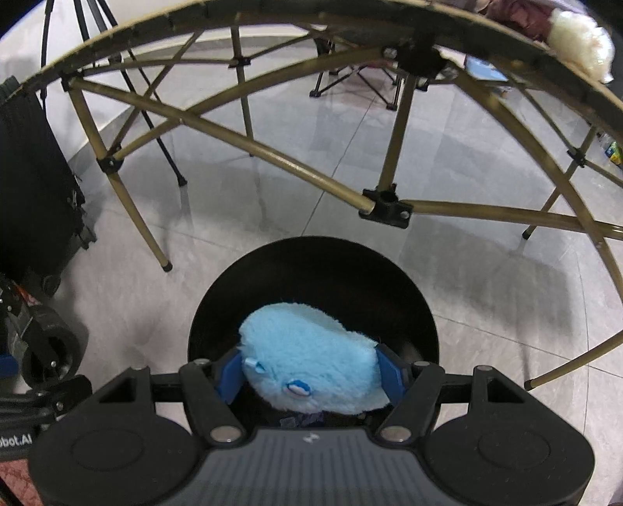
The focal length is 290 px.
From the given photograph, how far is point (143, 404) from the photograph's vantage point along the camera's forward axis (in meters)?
0.063

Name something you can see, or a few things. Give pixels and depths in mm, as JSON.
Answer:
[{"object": "light blue plush toy", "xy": [308, 370], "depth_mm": 116}, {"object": "black round bin", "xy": [312, 273], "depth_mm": 329}]

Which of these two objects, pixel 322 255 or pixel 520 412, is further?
pixel 322 255

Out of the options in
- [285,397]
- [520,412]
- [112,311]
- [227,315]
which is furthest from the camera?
[112,311]

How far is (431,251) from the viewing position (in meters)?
0.620

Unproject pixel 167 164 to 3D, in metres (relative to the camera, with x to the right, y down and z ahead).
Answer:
(-0.468, -0.375, 0.789)

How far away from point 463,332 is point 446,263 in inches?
6.43

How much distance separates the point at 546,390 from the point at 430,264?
0.408 meters

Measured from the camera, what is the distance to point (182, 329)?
1.724 ft

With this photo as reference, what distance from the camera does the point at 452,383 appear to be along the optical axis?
0.277 ft

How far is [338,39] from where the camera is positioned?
1.359 ft

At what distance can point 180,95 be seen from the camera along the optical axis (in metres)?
1.088

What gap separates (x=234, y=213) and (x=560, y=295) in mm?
882

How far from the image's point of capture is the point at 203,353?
0.250 meters

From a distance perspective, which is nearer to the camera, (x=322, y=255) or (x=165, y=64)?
(x=322, y=255)

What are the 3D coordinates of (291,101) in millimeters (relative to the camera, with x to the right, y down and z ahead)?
(-84, -709, 975)

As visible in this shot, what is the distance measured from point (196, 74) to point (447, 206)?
1.698 metres

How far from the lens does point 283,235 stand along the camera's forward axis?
63.8 cm
